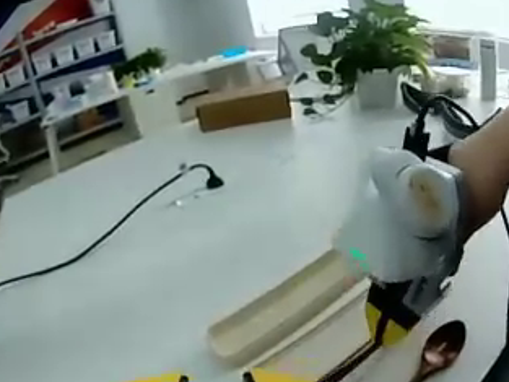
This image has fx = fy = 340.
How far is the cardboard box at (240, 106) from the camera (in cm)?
107.8
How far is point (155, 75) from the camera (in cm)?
321.9
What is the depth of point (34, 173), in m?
4.33
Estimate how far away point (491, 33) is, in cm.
155.6
